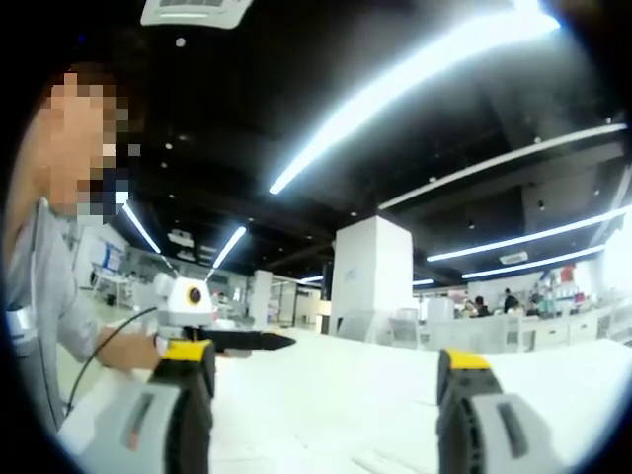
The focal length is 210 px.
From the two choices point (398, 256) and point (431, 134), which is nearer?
point (431, 134)

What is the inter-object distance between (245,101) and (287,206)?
1867 millimetres

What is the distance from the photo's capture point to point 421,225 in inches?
130.84

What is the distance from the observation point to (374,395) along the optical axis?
357 mm

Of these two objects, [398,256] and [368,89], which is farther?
[398,256]

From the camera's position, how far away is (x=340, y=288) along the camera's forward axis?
3.08 m

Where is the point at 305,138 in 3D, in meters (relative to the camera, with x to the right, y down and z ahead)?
(-0.207, -1.245, 2.069)

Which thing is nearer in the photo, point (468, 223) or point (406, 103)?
point (406, 103)

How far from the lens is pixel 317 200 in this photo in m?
3.12

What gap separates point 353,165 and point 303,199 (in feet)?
3.31

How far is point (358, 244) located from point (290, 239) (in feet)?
5.86

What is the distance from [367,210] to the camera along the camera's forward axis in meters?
3.22

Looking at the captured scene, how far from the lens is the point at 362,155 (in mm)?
2262

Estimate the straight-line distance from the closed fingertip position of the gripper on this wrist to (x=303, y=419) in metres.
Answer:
0.25

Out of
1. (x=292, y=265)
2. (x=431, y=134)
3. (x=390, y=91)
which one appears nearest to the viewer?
(x=390, y=91)

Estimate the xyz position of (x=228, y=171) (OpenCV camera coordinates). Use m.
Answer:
(-1.360, -1.125, 2.574)

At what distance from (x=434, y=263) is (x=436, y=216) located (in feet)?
6.65

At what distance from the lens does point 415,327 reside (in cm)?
197.8

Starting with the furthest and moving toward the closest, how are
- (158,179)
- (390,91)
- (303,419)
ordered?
(158,179)
(390,91)
(303,419)

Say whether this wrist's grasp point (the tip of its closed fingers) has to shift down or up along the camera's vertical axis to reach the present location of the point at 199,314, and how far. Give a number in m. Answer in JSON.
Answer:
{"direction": "down", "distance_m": 0.034}

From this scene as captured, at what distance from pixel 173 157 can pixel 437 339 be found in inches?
141.75

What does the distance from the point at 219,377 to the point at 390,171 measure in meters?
2.68

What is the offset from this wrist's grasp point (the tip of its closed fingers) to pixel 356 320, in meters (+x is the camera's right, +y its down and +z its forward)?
(0.291, 0.593, 1.695)

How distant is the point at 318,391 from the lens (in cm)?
37.2

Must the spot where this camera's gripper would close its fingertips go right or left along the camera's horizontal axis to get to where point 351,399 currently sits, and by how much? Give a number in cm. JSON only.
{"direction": "right", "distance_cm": 4.3}

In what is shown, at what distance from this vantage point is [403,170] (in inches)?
93.71

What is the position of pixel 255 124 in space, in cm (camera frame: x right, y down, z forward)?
(-76.5, -139.4, 190.6)
